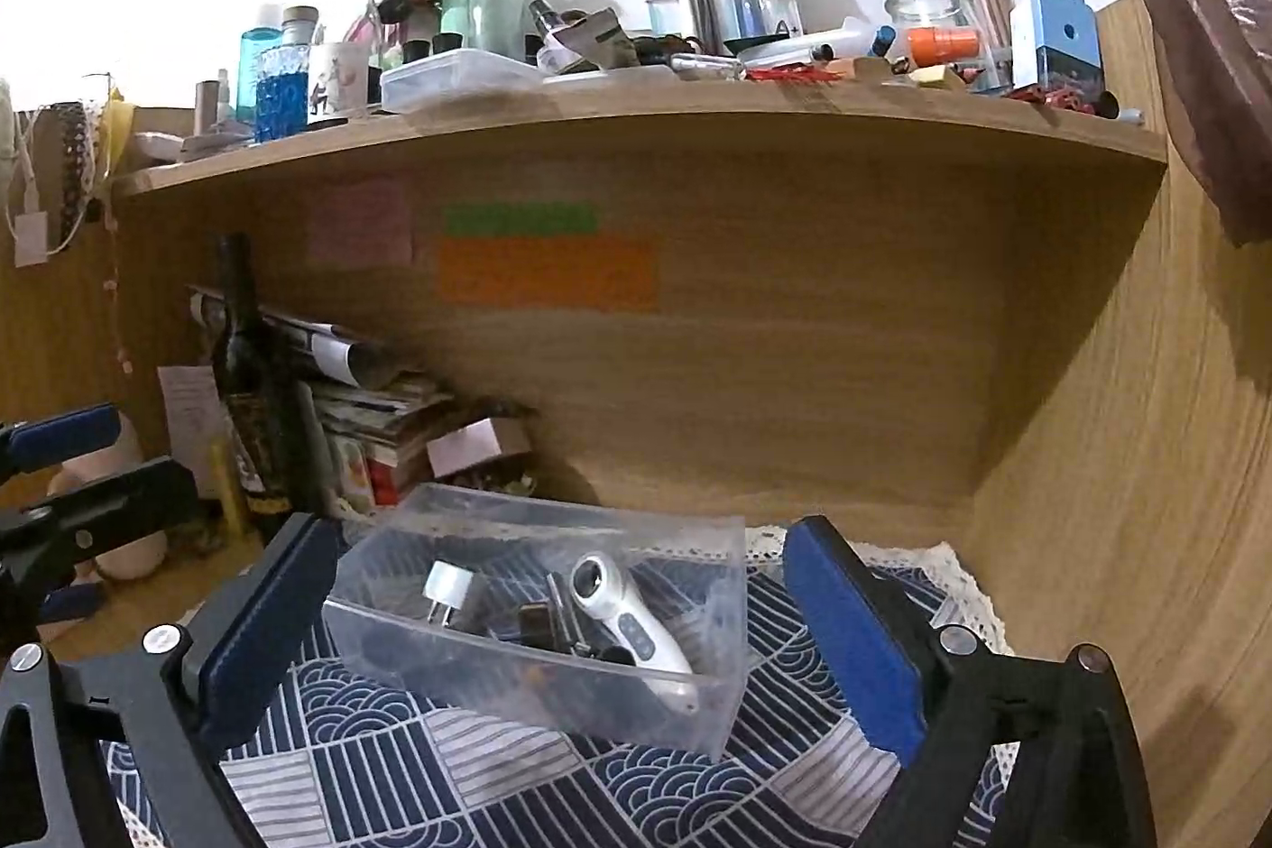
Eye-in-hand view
Which of these is closer to the viewer: the dark wine bottle or the blue patterned cloth? Format: JSON -> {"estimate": "blue patterned cloth"}
how wide the orange paper strip is (millimeters)? Roughly is fine. Format: JSON -> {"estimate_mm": 62}
Distance between the orange paper strip located at x=599, y=271 and the blue patterned cloth located at x=419, y=821 please
(in millimeters) Roughly is fine. Format: JSON -> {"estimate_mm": 430}
How far is the orange paper strip from where the picture was taken (millimeters)? Roughly is fine. Format: JSON -> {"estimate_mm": 476}
